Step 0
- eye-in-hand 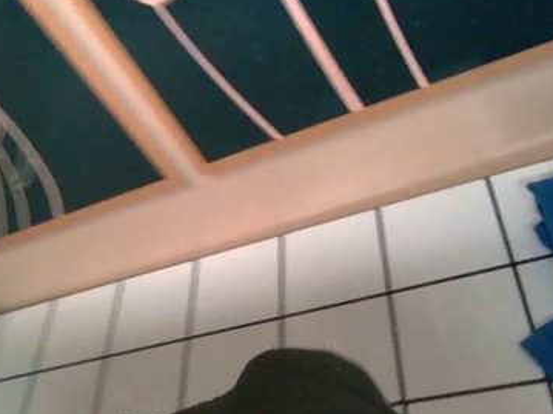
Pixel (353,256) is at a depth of 564 mm.
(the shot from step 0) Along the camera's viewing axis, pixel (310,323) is 536 mm out.
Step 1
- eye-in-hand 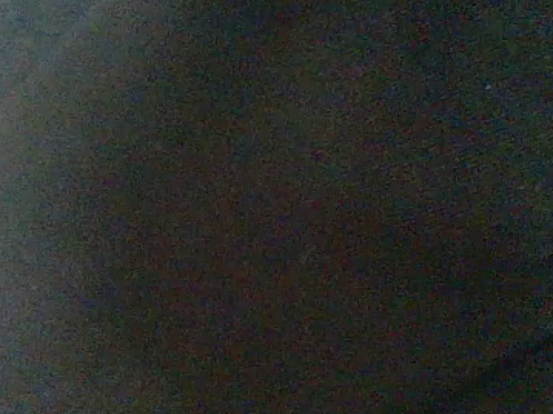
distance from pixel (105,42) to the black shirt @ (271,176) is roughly 40 mm
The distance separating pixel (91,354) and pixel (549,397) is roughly 76 mm.
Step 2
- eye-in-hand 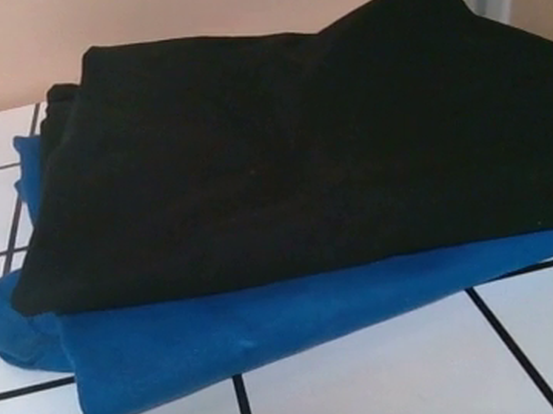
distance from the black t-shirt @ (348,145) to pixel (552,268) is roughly 101 mm
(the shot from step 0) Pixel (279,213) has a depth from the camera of 603 mm.
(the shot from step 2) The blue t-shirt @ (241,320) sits 229 mm from the camera.
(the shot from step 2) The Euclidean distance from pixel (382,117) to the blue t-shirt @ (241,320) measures 130 mm.
